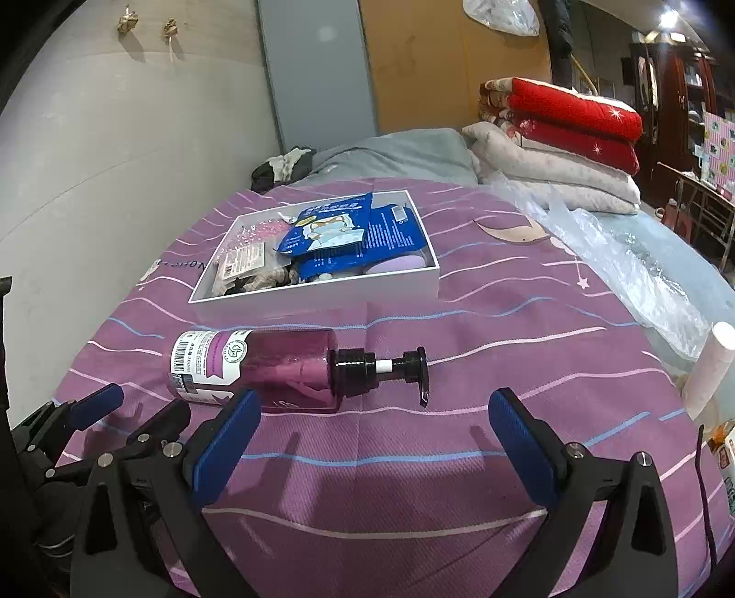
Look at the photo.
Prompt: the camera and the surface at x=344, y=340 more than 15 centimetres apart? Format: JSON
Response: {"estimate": true}

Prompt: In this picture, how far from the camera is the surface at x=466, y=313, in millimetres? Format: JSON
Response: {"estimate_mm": 221}

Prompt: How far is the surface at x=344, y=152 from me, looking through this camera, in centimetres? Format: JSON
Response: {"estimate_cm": 80.8}

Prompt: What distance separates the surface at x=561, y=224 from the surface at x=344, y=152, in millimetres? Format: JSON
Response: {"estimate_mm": 697}

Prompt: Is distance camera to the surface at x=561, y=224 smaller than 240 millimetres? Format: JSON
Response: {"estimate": false}

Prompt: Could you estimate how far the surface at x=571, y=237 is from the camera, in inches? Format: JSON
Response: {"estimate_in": 13.8}

